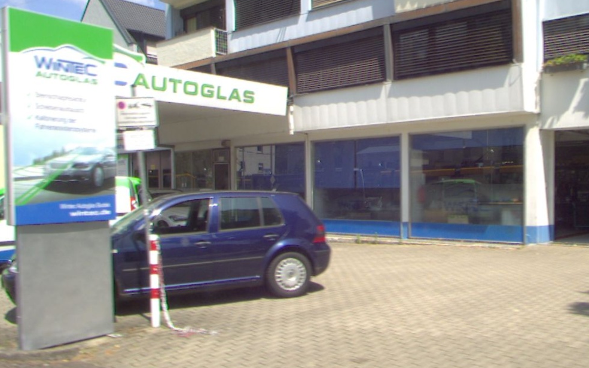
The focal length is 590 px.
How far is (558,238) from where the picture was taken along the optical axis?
574 inches

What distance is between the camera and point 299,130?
18.1 meters

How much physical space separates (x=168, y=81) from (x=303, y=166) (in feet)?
18.4

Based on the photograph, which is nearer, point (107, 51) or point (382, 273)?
point (107, 51)

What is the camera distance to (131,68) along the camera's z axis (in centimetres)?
1409

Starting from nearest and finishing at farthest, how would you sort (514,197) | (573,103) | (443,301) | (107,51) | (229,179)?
(107,51), (443,301), (573,103), (514,197), (229,179)

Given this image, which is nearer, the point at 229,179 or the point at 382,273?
the point at 382,273

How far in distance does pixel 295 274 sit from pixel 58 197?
316 cm

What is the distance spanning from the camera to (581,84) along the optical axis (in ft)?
41.5

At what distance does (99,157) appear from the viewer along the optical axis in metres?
6.22

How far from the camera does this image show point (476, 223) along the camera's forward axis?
14813 mm

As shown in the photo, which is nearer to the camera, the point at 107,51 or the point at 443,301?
the point at 107,51

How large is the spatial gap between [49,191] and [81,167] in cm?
37

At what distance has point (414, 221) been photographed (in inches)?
627

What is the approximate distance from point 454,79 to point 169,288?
9.45 meters

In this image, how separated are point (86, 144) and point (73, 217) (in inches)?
27.6

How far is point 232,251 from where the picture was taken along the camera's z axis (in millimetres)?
7602

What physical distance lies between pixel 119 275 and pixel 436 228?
10.1 meters

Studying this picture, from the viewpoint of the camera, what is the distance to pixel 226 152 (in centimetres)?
2553

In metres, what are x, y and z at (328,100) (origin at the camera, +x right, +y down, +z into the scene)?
(1.02, -2.34, 17.12)

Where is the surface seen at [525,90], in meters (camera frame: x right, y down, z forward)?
(5.27, -2.07, 12.92)

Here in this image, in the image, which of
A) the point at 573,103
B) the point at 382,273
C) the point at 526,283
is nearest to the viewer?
the point at 526,283

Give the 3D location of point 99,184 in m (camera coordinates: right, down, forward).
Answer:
(-1.94, 0.01, 6.20)
